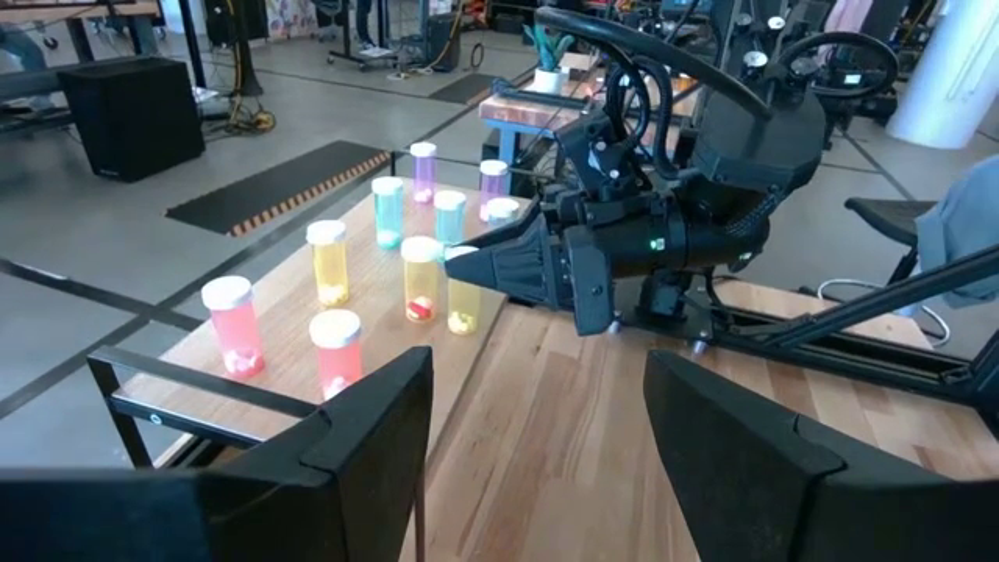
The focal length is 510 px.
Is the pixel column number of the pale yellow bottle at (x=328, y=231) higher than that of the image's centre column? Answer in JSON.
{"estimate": "no"}

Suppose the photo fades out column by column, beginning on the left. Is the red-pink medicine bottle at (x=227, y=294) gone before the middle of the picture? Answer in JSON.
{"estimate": "yes"}

